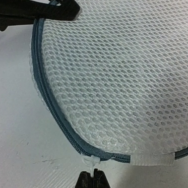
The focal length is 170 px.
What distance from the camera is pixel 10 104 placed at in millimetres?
280

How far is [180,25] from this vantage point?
126mm

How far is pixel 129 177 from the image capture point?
17.8 cm

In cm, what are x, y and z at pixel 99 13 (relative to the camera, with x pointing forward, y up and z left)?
(13.8, 6.9, -0.4)

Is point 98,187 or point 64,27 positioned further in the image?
point 64,27

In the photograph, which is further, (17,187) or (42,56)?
(17,187)

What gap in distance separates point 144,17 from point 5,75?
296mm

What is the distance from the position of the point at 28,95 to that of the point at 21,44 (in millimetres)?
160

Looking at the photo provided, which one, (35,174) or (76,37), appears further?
(35,174)

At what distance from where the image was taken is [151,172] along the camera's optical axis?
0.174 m

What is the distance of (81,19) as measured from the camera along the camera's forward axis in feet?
0.445

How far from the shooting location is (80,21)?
13.5 cm

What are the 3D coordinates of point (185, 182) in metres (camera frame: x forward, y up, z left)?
(0.157, -0.099, -0.102)

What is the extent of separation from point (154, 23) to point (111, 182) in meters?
0.170

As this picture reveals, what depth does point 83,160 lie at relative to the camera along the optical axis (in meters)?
0.202

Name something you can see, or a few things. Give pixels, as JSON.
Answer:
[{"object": "round disc", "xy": [135, 66]}]

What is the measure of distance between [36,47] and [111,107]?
0.226ft

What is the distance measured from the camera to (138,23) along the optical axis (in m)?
0.134
